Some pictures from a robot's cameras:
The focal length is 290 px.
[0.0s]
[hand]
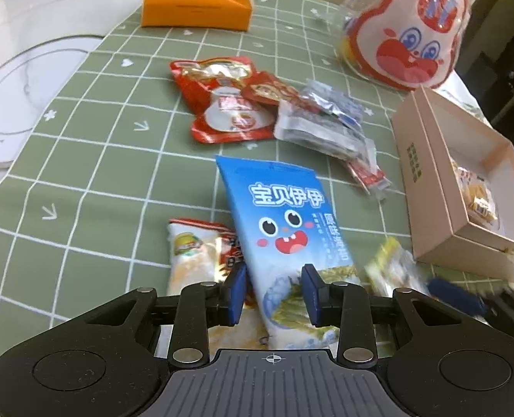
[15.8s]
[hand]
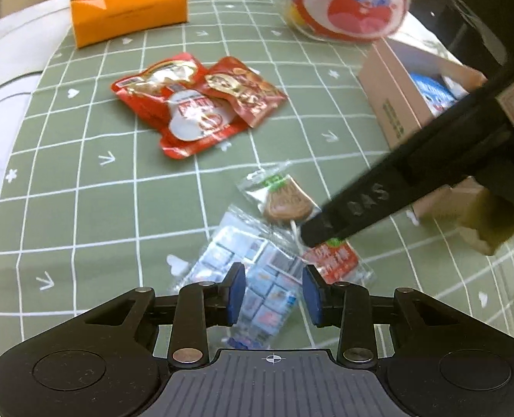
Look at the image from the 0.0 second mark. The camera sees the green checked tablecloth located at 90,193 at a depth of 19.1 cm.
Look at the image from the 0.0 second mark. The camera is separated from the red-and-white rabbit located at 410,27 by 28.5 cm.
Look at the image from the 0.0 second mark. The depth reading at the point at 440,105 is 28.7 cm.
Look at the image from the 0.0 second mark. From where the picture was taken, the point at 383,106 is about 34.4 cm away.
